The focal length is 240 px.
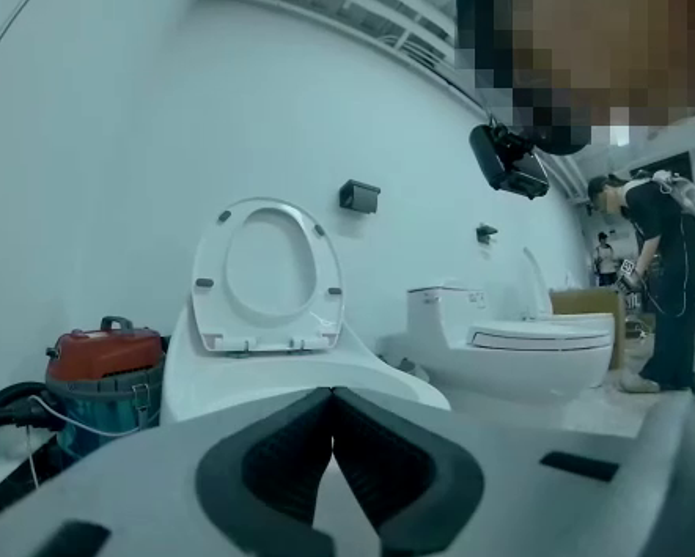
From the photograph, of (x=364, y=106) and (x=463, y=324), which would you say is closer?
(x=463, y=324)

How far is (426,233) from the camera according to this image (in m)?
1.371

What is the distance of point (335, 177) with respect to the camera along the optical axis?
1.114m

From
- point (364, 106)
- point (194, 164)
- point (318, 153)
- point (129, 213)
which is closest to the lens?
point (129, 213)

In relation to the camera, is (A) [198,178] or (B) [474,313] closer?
(A) [198,178]

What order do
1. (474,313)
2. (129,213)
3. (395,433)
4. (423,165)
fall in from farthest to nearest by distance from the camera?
(423,165), (474,313), (129,213), (395,433)

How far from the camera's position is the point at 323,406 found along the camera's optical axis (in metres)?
0.096

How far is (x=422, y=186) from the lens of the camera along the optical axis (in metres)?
1.411

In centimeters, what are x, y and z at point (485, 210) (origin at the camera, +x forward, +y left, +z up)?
(174.9, -111.3, 54.4)

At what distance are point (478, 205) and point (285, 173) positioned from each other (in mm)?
1500

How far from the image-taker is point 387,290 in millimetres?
1181

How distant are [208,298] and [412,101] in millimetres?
1919

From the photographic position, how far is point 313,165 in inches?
41.80

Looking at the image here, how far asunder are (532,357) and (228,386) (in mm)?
766

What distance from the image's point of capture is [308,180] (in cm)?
104.1

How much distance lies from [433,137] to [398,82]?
51.7cm

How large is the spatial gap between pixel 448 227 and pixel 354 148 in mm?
779

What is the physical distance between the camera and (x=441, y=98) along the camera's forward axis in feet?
5.697

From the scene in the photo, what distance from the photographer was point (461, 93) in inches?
71.90

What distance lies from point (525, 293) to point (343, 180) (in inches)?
76.72

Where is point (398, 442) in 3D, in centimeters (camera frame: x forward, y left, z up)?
(6.9, -1.7, -5.4)

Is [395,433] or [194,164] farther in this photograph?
[194,164]

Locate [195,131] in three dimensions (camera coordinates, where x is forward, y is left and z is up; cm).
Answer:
(80.6, 64.5, 63.7)
